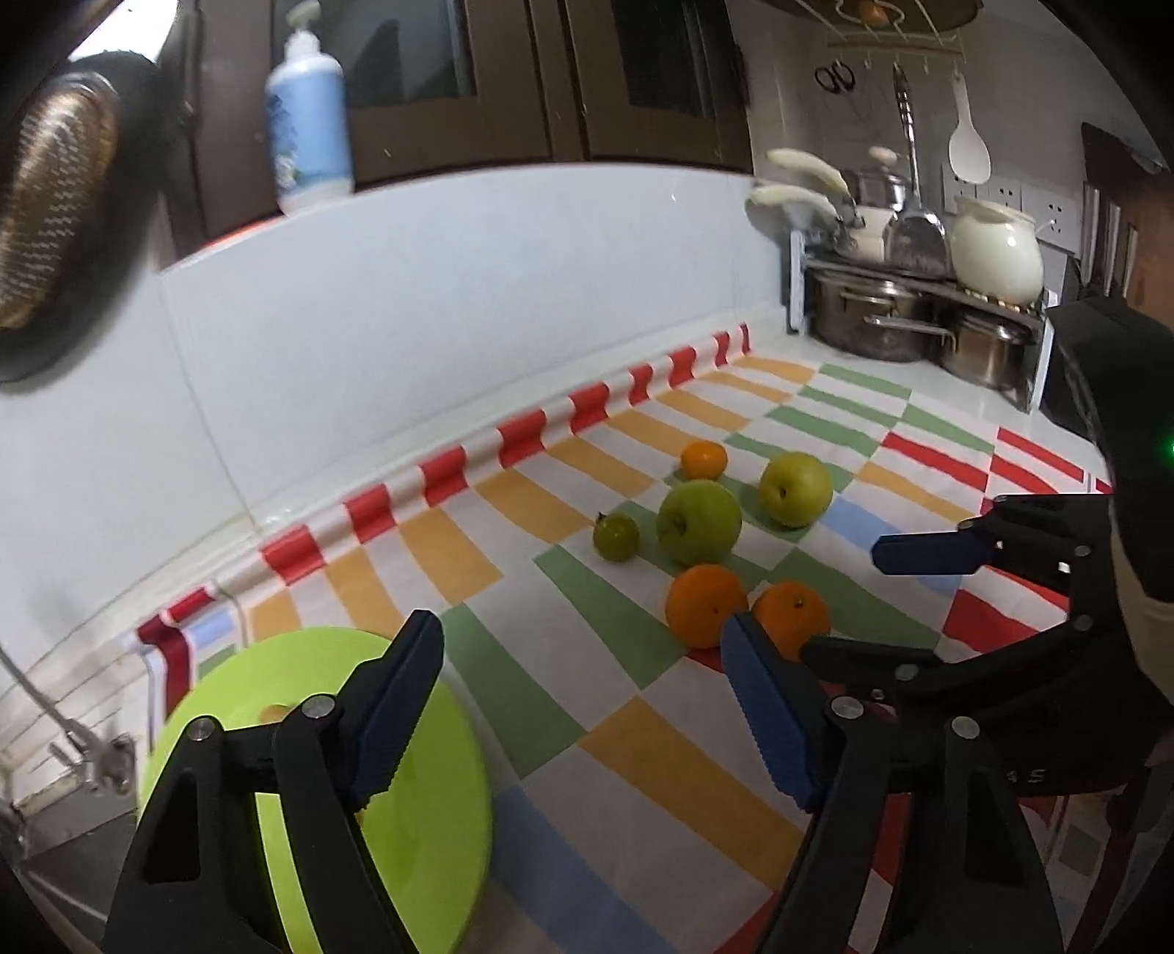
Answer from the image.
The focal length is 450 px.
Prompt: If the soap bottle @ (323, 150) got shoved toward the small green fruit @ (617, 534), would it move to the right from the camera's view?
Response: Yes.

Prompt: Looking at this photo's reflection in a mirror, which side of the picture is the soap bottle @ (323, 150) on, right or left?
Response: Right.

